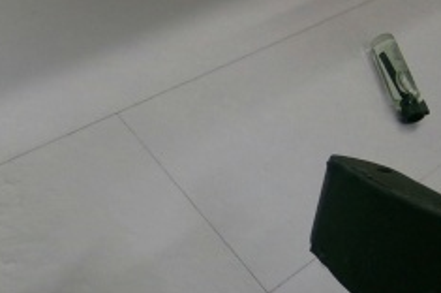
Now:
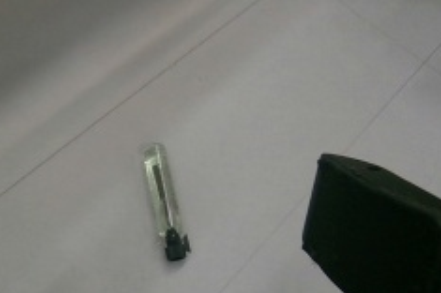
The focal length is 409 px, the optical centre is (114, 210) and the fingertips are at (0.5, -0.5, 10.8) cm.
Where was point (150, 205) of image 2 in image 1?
[379, 81]
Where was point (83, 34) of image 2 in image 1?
out of view
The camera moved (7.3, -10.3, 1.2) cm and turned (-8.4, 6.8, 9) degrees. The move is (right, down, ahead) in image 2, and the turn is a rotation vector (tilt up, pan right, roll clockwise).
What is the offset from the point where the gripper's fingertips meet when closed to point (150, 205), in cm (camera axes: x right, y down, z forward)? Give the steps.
In image 1: (379, 81)
Lens distortion: small
With the camera's turn undone = (379, 81) rotated by (8.4, -6.8, -9) degrees = (302, -15)
Parallax in y = -15 − 205 = -220 px
Pixels from centre = -15 − 210 = -225 px
Depth = (focal length × move down − pixels from centre × move ahead) ÷ parallax = (409 × (-10.3) − (-225) × 1.2) ÷ (-220) = (-4212.7 − (-270)) ÷ (-220) = -3942.7 ÷ (-220) = 17.9 cm
Right of the camera = (x − centre x) × depth ÷ focal length = (150 − 114) × 17.9 ÷ 409 = 1.6 cm
Down from the camera = (y − centre y) × depth ÷ focal length = (205 − 210) × 17.9 ÷ 409 = -0.2 cm
Offset = (right, down, depth) − fingertips = (1.6, -0.2, 17.9) − (0.5, -0.5, 10.8) = (1.1, 0.3, 7.1) cm
Between the fingers? no
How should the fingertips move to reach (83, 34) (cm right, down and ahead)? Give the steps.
In image 1: out of view, so can't triangulate
Depth ≈ 21.0 cm
Right of the camera = (x − centre x) × depth ÷ focal length = (83 − 114) × 21.0 ÷ 409 = -1.6 cm
Down from the camera = (y − centre y) × depth ÷ focal length = (34 − 210) × 21.0 ÷ 409 = -9.0 cm
Offset = (right, down, depth) − fingertips = (-1.6, -9.0, 21.0) − (0.5, -0.5, 10.8) = (-2.1, -8.5, 10.2) cm
Between the fingers? no
